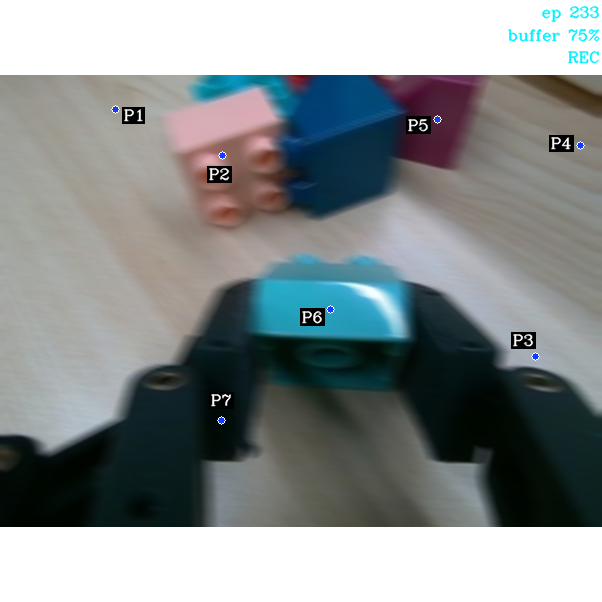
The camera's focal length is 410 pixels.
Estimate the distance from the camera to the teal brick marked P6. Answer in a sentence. It's about 0.082 meters away.
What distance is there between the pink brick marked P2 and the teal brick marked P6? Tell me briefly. Somewhere around 0.062 meters.
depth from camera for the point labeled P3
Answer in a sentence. It's about 0.108 meters away.
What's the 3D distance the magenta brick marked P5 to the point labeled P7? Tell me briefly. ~0.112 meters
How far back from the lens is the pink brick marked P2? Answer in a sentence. It's about 0.116 meters away.
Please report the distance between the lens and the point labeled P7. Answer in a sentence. It's about 0.073 meters away.
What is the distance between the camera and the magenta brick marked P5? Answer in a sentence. Its depth is about 0.129 meters.
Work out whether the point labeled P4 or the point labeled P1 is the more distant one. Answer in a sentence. It's the point labeled P1.
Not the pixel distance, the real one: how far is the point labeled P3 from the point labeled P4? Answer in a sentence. It comes to 0.087 meters.
